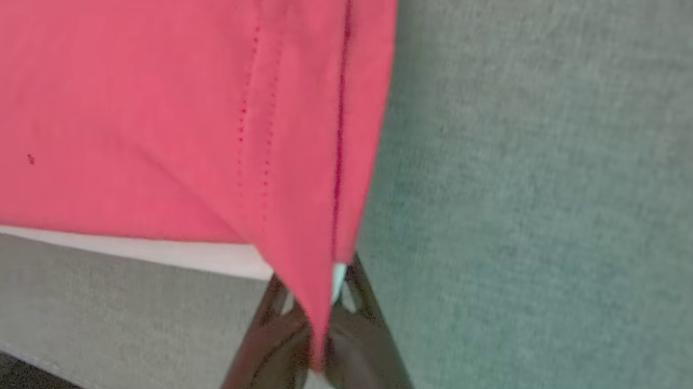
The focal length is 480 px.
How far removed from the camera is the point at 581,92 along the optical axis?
4.99 inches

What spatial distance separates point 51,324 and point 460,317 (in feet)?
0.57

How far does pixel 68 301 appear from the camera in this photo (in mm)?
191

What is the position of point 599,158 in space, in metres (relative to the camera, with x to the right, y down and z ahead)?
(0.065, -0.009, 0.127)

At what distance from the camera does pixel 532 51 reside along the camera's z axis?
129 mm

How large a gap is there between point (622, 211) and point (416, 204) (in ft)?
0.17

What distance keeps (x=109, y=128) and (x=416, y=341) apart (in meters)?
0.12

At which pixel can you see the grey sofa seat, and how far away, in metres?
[660,166], 0.123 metres

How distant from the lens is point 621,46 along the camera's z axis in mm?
124

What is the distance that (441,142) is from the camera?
137 millimetres

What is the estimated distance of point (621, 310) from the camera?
129 mm

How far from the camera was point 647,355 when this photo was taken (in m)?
0.13

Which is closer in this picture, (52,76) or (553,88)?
(553,88)

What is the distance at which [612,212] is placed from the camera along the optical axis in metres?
0.13

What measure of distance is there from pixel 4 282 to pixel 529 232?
0.716ft

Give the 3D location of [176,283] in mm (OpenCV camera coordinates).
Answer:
(-62, 33, 170)

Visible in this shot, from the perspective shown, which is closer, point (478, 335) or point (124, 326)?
point (478, 335)
